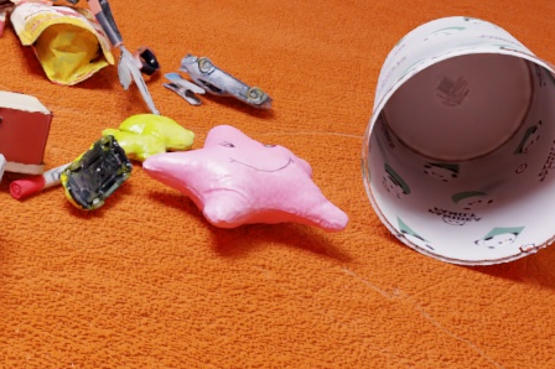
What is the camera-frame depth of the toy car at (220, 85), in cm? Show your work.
Opposite edges: (182, 58), (268, 108)
Actual size across the line of sight ≈ 11.9 cm
Size in pixels = √((268 - 182)² + (108 - 58)²) = 99 px
Focal length ≈ 1140 px
Depth = focal length · actual size / size in pixels = 1140 · 11.9 / 99 = 137.0 cm
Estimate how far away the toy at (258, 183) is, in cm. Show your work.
Opposite edges: (159, 153), (345, 227)
Actual size across the line of sight ≈ 19.7 cm
Size in pixels = √((345 - 159)² + (227 - 153)²) = 200 px
Depth = focal length · actual size / size in pixels = 1140 · 19.7 / 200 = 112.3 cm
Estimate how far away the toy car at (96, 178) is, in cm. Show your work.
Opposite edges: (68, 199), (124, 150)
Actual size across the line of sight ≈ 7.1 cm
Size in pixels = √((124 - 68)² + (199 - 150)²) = 74 px
Depth = focal length · actual size / size in pixels = 1140 · 7.1 / 74 = 109.4 cm
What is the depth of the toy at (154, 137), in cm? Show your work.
Opposite edges: (103, 131), (194, 137)
Actual size across the line of sight ≈ 9.6 cm
Size in pixels = √((194 - 103)² + (137 - 131)²) = 91 px
Depth = focal length · actual size / size in pixels = 1140 · 9.6 / 91 = 120.3 cm
